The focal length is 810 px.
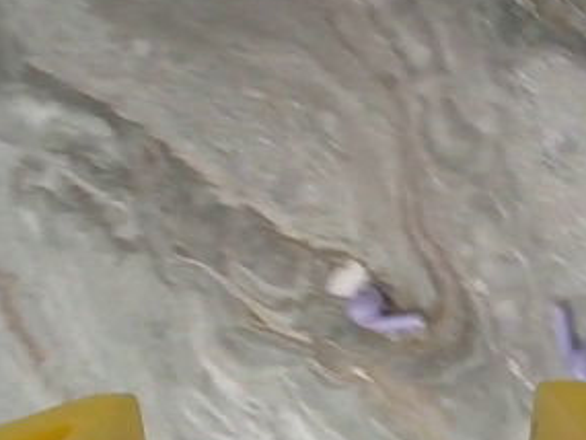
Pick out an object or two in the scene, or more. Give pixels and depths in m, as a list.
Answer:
- earbuds (379, 309): 0.343 m

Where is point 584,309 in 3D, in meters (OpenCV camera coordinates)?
(0.111, 0.034, 0.307)

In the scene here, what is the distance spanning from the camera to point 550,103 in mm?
320

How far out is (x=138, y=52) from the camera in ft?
1.422

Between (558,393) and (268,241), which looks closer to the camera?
(558,393)

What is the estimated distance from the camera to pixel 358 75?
1.196 ft

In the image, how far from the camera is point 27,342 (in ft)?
1.473

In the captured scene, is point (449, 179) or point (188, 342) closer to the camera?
point (449, 179)

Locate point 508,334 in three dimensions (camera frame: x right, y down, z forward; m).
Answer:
(0.085, 0.044, 0.321)

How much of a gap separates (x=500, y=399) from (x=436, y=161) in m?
0.099

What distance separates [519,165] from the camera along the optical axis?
32.4 cm

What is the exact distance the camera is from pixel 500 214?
326 millimetres

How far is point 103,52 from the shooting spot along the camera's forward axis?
446mm

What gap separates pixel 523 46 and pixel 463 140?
4.7 centimetres

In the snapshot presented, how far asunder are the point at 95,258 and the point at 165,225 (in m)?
0.048

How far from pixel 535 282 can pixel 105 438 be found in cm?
25.9

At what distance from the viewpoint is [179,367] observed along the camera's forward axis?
15.66 inches
